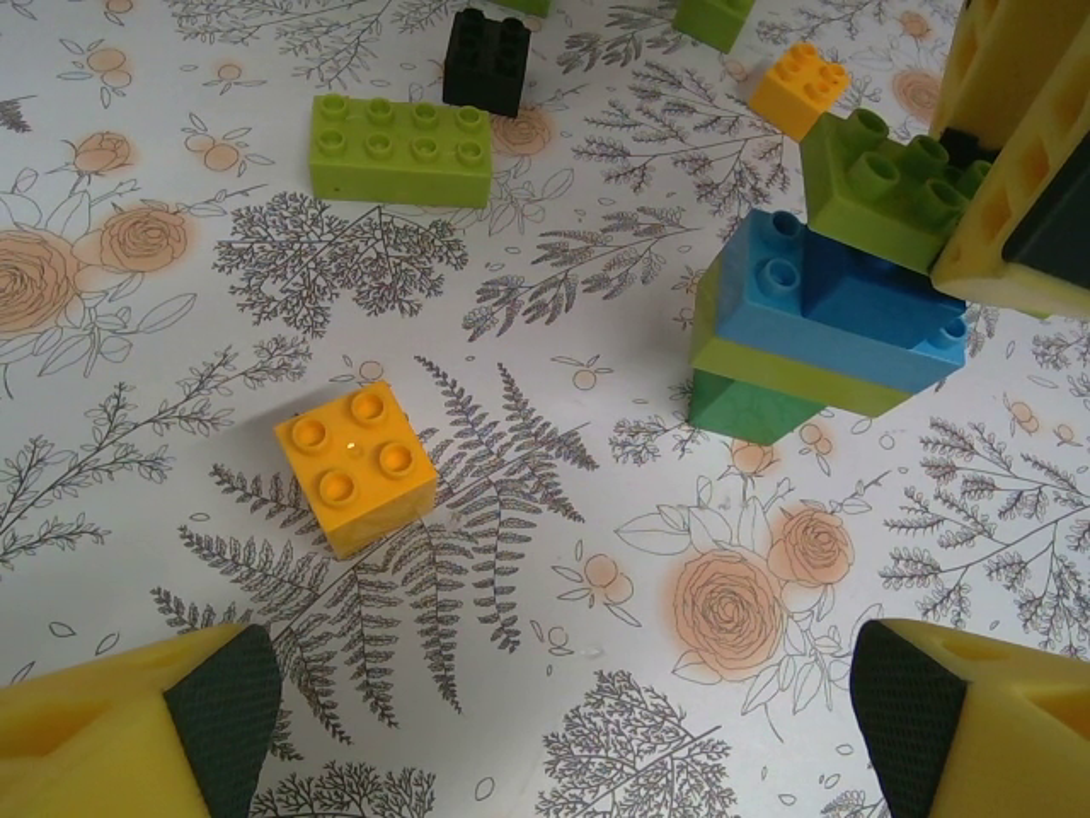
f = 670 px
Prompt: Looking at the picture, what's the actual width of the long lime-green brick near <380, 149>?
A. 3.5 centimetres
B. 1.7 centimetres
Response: A

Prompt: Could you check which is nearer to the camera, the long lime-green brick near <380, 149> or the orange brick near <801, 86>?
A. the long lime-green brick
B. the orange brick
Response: A

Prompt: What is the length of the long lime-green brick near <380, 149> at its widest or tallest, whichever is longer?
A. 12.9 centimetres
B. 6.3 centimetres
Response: B

